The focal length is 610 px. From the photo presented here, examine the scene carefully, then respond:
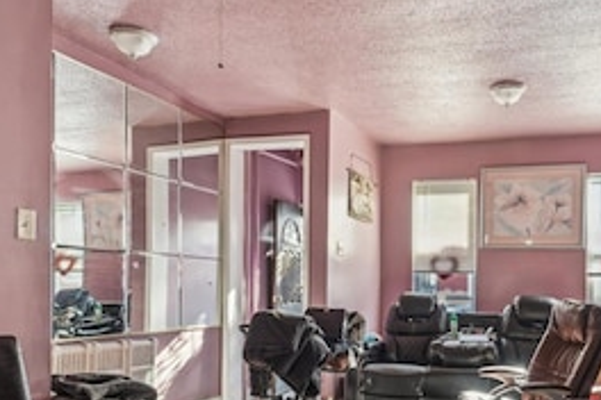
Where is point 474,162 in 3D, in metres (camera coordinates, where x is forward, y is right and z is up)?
(6.08, 1.80, 0.37)

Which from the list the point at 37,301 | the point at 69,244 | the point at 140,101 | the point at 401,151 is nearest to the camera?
the point at 37,301

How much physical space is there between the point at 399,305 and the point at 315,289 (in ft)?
2.53

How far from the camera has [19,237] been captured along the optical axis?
2571 mm

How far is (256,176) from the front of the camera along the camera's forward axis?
6.33 meters

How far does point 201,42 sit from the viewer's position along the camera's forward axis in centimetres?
395

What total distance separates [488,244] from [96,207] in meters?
3.61

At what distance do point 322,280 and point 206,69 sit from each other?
1829 mm

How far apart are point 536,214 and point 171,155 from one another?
3.40m

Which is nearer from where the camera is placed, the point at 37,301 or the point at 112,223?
the point at 37,301

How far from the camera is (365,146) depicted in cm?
602

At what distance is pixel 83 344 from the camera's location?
13.0ft

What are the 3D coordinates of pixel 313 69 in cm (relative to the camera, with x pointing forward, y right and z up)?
(428, 12, 86)

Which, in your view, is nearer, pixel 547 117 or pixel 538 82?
pixel 538 82

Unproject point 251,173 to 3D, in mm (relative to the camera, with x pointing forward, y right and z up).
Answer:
(6214, -434, 223)

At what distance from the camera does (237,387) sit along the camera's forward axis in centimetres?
529

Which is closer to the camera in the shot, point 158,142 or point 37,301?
point 37,301

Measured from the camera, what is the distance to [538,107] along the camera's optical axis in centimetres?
486

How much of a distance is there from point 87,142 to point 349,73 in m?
1.77

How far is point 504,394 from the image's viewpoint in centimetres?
310

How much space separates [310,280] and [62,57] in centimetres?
235

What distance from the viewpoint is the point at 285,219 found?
6738 millimetres

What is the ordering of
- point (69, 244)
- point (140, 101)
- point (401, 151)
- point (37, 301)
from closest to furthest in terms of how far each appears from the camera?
point (37, 301) < point (69, 244) < point (140, 101) < point (401, 151)
